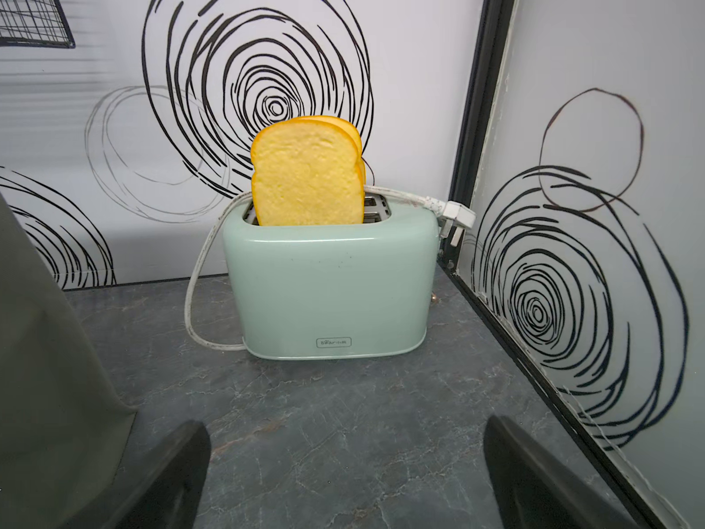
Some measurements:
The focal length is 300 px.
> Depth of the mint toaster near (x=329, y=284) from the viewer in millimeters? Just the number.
291
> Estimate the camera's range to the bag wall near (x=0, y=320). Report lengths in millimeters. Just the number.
177
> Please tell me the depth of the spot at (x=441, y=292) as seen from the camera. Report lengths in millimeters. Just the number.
466
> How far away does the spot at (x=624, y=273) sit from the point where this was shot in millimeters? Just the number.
288
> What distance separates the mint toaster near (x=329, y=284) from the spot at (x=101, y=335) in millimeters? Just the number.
340
